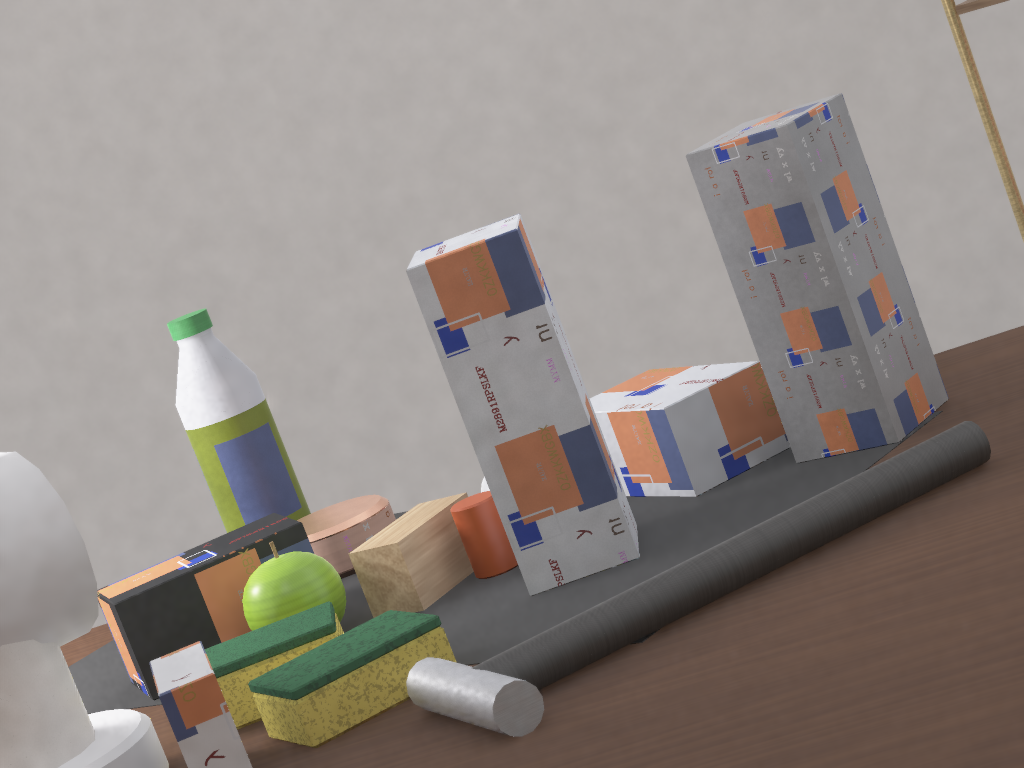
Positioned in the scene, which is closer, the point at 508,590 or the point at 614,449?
the point at 508,590

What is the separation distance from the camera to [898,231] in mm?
4647

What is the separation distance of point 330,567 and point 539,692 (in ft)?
1.132

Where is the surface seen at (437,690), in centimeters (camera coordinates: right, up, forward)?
(-3.7, -15.2, 126.9)

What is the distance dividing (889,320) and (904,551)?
26.8cm

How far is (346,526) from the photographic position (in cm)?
168.9

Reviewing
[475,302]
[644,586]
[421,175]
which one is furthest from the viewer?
[421,175]

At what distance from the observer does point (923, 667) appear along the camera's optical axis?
1099mm

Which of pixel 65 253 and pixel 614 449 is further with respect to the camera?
pixel 65 253

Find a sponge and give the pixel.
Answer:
(347, 678)

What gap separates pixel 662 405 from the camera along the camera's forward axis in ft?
5.089

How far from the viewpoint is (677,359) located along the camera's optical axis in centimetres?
470.5

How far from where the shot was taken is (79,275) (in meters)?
4.719

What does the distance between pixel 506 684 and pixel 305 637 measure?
0.230m

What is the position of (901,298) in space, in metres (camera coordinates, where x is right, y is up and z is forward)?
(0.233, 0.051, 1.533)

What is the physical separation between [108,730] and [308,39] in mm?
3354

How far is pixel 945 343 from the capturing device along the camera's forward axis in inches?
184.30

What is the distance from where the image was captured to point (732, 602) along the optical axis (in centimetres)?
130.3

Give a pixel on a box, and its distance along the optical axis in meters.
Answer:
(689, 427), 1.550 meters
